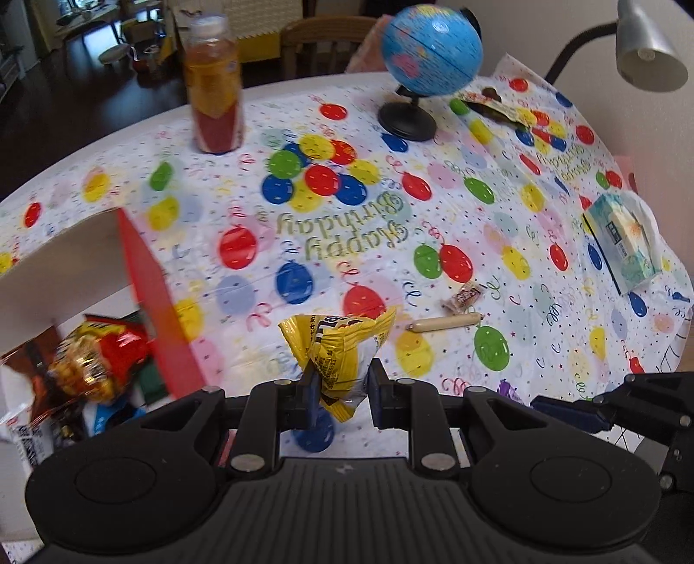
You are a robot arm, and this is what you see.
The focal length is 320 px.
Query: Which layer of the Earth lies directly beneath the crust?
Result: The mantle
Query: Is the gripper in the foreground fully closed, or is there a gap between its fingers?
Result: Partly open, with a gap
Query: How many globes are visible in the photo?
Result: There is one globe visible.
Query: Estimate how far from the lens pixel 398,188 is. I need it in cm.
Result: about 40.3 centimeters
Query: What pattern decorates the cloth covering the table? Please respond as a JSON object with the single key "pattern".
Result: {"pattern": "colourful balloons"}
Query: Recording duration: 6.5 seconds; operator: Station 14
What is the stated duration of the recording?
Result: The stated duration of the recording is 6.5 seconds.
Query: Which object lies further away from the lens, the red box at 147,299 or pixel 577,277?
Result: pixel 577,277
